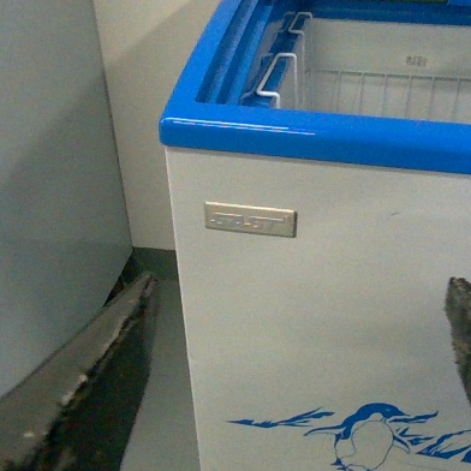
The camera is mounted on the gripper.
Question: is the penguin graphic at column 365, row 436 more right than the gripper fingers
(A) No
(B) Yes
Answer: (B) Yes

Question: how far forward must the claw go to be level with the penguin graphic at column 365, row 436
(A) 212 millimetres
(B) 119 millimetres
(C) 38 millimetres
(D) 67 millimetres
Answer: (A) 212 millimetres

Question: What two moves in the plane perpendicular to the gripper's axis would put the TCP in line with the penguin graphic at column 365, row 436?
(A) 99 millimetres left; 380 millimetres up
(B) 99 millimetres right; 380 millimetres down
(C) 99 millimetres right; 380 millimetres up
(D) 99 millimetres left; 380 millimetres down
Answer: (B) 99 millimetres right; 380 millimetres down

